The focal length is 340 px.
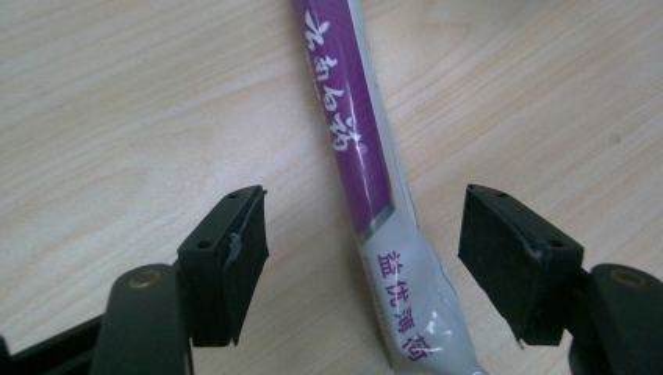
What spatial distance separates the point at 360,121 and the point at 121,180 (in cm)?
9.6

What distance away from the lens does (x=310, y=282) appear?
0.14 metres

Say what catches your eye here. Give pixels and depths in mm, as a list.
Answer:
- tube (368, 180): 117 mm

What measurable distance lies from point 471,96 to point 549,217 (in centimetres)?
6.9

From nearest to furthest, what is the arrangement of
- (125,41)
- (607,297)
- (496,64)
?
(607,297) → (125,41) → (496,64)

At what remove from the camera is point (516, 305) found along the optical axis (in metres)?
0.07

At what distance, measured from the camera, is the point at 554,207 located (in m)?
0.16

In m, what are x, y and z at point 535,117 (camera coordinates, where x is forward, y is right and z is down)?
(0.165, 0.100, -0.034)

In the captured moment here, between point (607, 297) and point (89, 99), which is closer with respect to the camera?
point (607, 297)

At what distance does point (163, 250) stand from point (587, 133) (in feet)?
0.67

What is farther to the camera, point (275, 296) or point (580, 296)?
point (275, 296)

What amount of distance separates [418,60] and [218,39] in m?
0.09

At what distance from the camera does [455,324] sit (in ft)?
0.39

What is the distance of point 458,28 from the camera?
0.537ft

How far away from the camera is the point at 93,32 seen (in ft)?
0.45

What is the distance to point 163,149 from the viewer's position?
0.14 m

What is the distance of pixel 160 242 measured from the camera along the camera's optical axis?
13.3 cm

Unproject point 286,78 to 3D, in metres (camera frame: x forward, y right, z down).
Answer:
(0.147, -0.019, -0.047)
